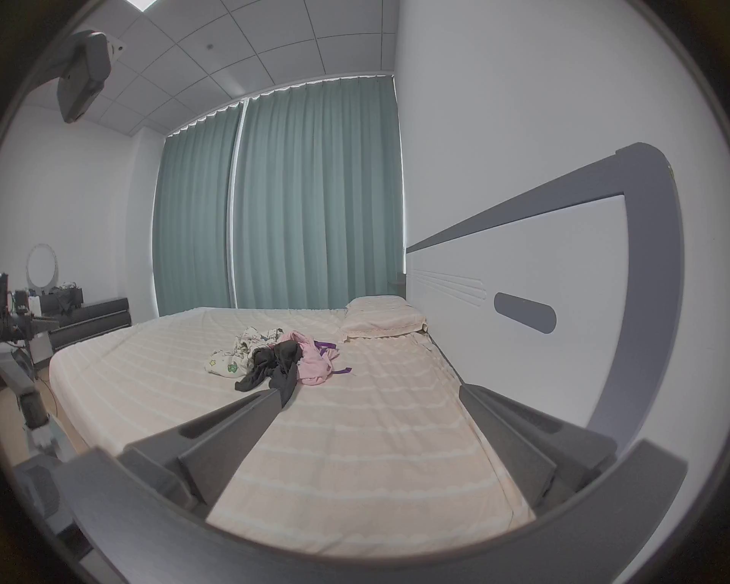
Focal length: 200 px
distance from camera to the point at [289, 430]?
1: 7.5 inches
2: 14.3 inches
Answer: 2
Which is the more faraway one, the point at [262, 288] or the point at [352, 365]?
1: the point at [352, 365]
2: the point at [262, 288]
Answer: 2
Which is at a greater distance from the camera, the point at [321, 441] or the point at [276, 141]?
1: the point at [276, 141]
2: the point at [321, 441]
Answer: 1
